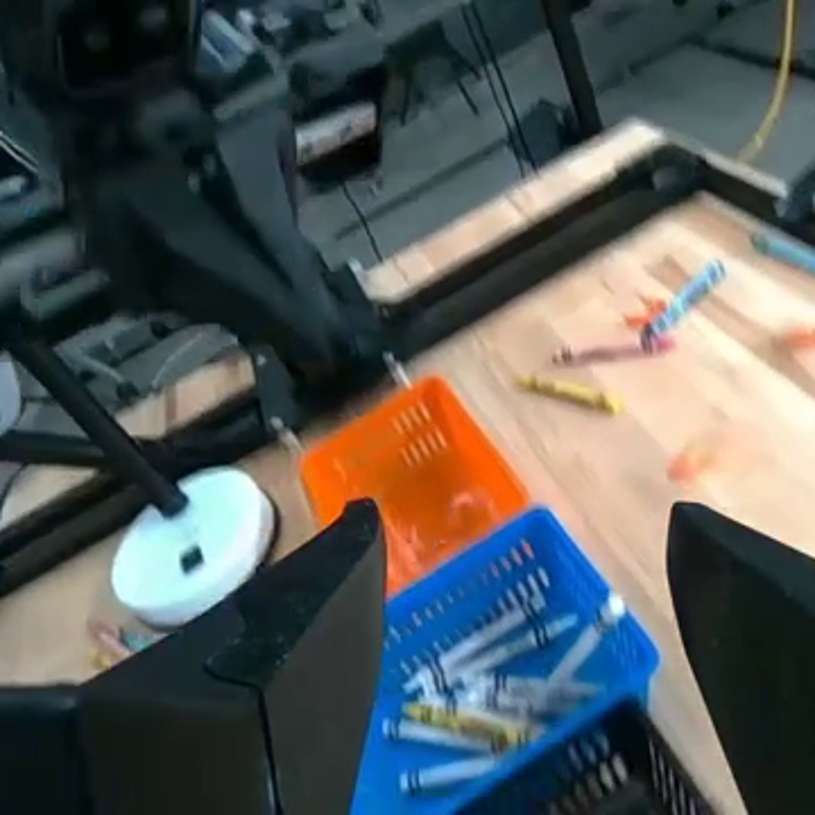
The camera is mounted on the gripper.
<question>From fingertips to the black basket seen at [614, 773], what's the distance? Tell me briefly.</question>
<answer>Roughly 262 mm.</answer>
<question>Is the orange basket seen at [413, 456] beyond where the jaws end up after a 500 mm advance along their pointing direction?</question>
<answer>No.</answer>
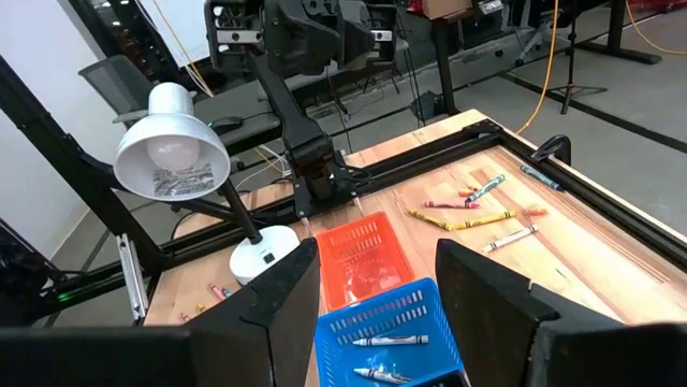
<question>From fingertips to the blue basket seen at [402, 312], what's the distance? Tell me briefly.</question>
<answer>Roughly 348 mm.</answer>
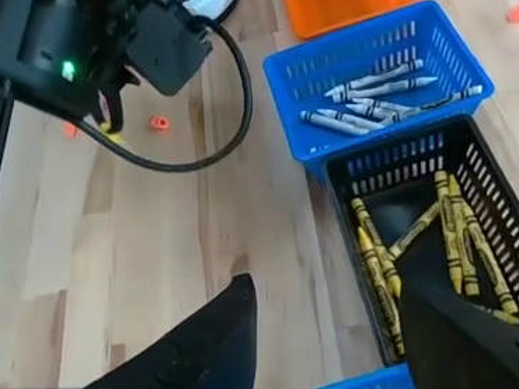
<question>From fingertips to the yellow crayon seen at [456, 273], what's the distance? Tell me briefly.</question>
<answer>Roughly 236 mm.</answer>
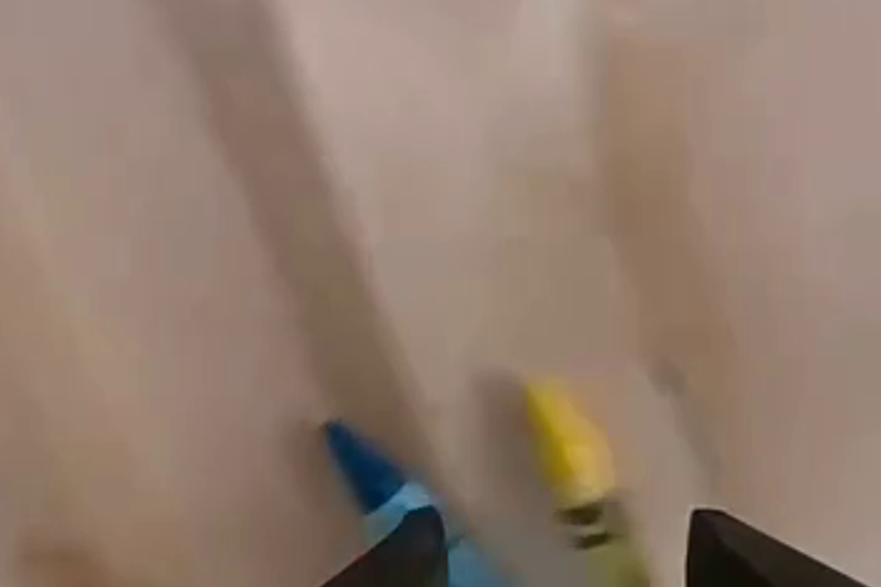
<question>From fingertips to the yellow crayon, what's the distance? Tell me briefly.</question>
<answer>Roughly 11 mm.</answer>
